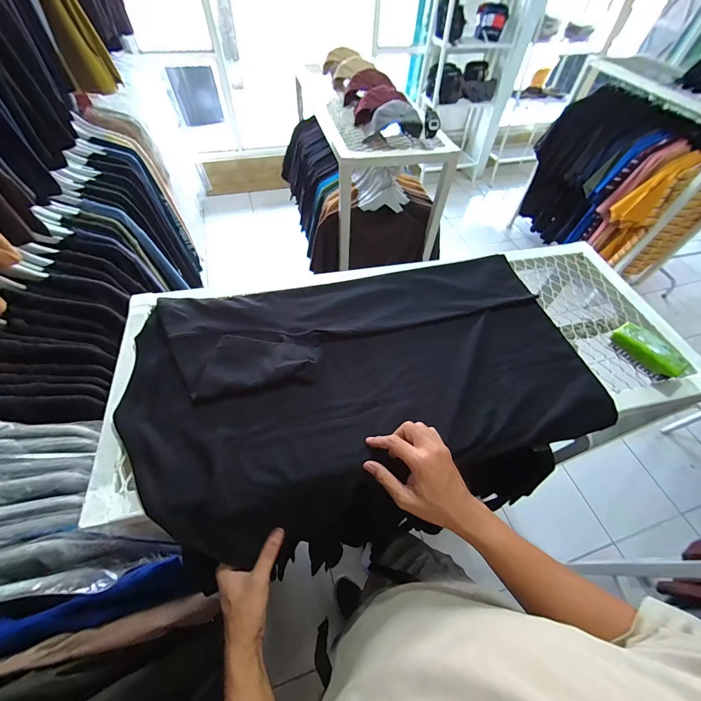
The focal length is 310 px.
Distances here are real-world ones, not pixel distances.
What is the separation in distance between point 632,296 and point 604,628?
1.924 feet

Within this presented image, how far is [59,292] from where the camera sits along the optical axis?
0.802m

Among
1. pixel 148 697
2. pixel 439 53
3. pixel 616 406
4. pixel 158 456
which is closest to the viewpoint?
pixel 158 456

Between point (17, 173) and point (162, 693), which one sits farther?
point (17, 173)

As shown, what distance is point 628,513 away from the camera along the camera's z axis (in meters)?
1.509

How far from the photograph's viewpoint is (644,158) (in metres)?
1.496

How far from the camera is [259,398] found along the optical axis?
476mm

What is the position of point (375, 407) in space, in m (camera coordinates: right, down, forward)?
(0.039, 0.090, 0.489)

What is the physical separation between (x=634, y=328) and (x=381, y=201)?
2.795 feet

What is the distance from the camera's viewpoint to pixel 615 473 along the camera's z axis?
1.574m

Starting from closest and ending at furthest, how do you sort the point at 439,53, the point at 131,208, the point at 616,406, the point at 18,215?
the point at 616,406 → the point at 18,215 → the point at 131,208 → the point at 439,53

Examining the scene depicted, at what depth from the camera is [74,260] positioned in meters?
0.888

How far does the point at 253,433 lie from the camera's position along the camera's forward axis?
450mm

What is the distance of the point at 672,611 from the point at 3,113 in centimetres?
138.5

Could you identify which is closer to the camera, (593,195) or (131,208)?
(131,208)

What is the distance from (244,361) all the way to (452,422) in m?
0.338

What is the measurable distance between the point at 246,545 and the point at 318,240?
102.2 centimetres

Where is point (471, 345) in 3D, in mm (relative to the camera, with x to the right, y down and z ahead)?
(207, -8, 531)

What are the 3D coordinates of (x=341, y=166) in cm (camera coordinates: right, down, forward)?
(-2.8, -56.3, 95.1)

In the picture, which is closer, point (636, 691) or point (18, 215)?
point (636, 691)

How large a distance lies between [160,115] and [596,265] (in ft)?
8.150

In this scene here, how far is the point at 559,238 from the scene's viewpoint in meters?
2.023

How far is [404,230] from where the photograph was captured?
3.948 feet
